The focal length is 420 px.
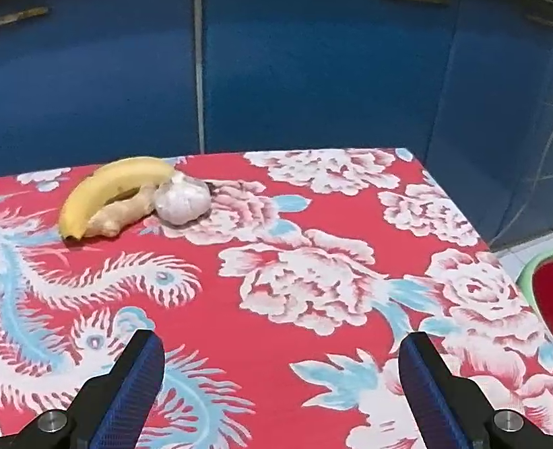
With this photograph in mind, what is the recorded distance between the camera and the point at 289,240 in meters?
0.374

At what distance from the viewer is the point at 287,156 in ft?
1.649

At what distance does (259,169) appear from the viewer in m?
0.476

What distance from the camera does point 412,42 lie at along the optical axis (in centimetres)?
65.9

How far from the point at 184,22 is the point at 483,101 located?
64.0 centimetres

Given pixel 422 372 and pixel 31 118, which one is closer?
pixel 422 372

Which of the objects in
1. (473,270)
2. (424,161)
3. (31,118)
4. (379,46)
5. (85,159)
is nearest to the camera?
(473,270)

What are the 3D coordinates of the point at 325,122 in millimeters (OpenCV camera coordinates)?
(85, -177, 703)

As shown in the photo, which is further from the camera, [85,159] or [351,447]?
[85,159]

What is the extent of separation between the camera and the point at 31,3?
1.405ft

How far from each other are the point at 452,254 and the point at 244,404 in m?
0.240

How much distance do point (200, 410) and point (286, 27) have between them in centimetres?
54.0

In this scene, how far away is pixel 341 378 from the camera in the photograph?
26.1cm

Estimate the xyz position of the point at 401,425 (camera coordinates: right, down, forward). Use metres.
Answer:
(0.078, 0.127, 0.232)

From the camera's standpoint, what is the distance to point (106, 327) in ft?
0.937

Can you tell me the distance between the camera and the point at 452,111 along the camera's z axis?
0.786 meters

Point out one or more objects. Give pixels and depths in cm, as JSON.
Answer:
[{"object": "banana", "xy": [106, 189], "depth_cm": 39.1}, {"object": "garlic bulb", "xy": [182, 199], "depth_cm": 37.2}, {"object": "red flowered tablecloth", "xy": [295, 307], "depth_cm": 31.1}]

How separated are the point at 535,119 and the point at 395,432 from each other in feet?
3.177
